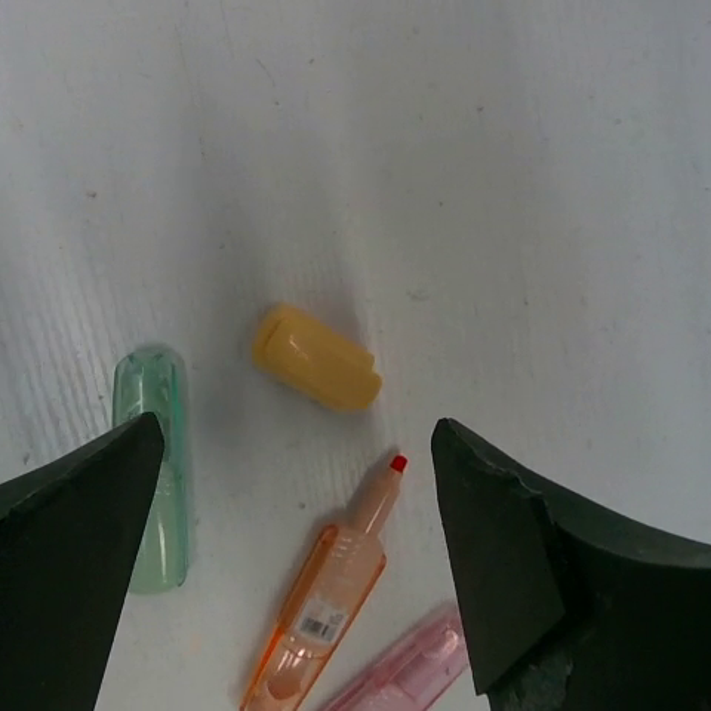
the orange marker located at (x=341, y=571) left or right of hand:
Right.
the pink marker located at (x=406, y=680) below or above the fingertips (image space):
Below.
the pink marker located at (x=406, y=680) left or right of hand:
Right.
